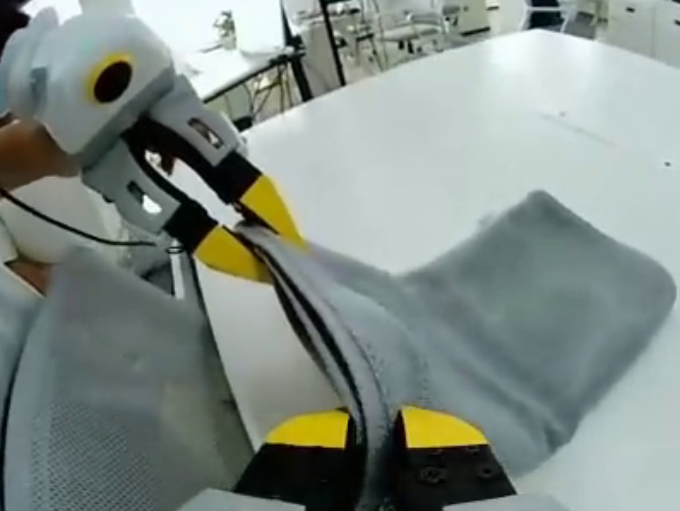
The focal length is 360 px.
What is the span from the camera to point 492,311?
0.269 metres

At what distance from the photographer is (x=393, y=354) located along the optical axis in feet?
0.440

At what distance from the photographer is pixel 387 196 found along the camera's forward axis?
1.447 ft

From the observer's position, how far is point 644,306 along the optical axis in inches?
8.50

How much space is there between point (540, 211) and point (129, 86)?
0.351 m

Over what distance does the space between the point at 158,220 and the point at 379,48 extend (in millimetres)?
3545

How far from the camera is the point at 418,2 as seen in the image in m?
2.697

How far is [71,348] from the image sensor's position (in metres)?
0.230

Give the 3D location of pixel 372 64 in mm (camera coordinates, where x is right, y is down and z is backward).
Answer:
(287, -1821, -3114)

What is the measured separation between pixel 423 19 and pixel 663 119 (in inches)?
118.48

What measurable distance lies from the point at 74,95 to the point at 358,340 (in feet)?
0.553

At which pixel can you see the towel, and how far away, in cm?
[519, 319], 25.5 cm

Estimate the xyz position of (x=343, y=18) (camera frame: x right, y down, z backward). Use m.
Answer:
(-0.003, -1.545, -2.006)

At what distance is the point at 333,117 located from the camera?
0.679 metres

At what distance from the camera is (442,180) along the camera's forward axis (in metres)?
0.434

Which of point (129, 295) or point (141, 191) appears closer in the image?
point (141, 191)

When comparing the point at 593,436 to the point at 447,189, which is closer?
the point at 593,436

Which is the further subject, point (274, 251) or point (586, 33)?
point (586, 33)
